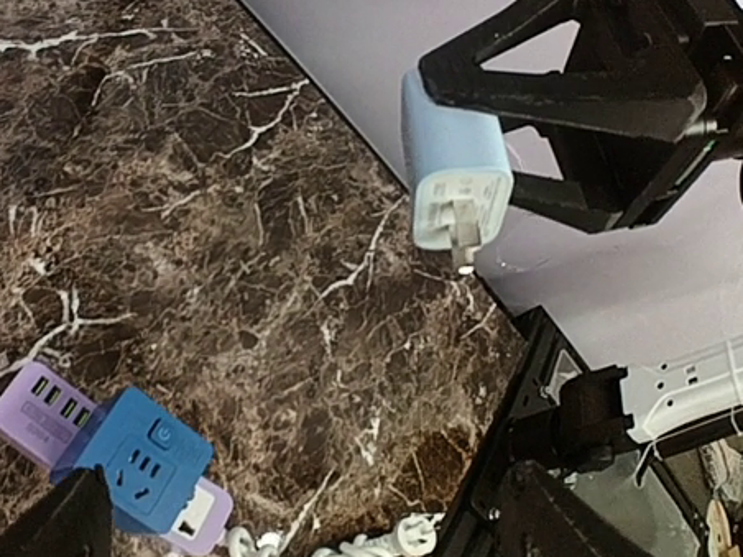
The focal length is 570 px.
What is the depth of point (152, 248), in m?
0.427
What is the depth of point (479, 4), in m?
0.570
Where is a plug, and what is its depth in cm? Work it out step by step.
Location: (454, 160)
Edge pixels: (409, 175), (508, 163)
Span in pixels = sqrt((508 - 409)^2 + (175 - 163)^2) = 100 px
Real span ≈ 2.7 cm
Depth = focal length * real span / span in pixels = 570 * 2.7 / 100 = 15.4 cm
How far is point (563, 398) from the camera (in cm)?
46.2
